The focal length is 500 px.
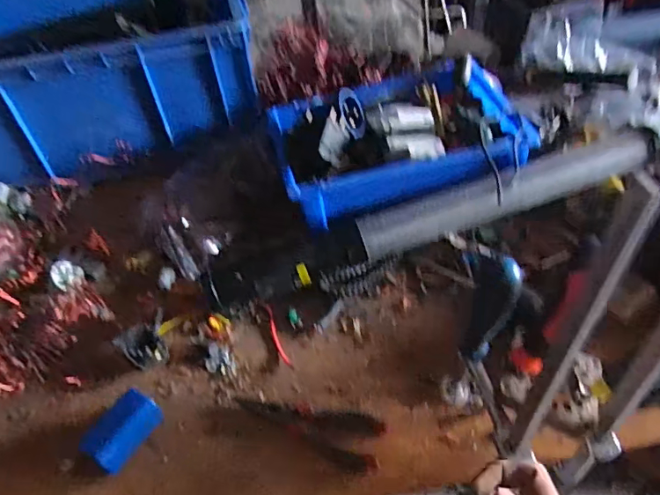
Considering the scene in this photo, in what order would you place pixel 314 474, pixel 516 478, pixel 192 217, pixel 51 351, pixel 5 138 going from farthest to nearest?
pixel 5 138 > pixel 192 217 > pixel 51 351 > pixel 314 474 > pixel 516 478

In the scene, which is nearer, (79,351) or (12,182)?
(79,351)

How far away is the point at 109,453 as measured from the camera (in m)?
0.45

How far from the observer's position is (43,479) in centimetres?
45.8

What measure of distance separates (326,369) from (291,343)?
5.0 cm

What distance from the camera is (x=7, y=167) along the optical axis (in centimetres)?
75.2

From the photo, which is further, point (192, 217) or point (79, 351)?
point (192, 217)

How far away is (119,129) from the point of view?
743mm

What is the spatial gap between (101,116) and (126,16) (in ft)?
0.68

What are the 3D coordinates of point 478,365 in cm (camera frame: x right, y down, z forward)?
(12.8, 10.2, 41.7)

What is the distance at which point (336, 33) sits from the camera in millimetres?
1311

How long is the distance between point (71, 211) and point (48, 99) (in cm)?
16.2

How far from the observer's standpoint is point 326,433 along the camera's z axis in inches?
17.96

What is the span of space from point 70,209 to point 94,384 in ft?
1.14

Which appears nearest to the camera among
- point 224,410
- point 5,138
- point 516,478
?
point 516,478

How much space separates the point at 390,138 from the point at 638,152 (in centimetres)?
29.3

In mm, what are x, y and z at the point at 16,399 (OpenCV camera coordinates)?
(-322, 157, 513)

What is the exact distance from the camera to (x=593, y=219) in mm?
631

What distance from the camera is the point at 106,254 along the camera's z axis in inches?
26.08

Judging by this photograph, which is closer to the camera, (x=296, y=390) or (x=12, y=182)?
(x=296, y=390)

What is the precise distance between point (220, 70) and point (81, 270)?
0.33m

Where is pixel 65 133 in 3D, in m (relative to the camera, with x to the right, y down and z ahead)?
(-0.372, -0.158, 0.728)

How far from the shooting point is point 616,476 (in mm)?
1063
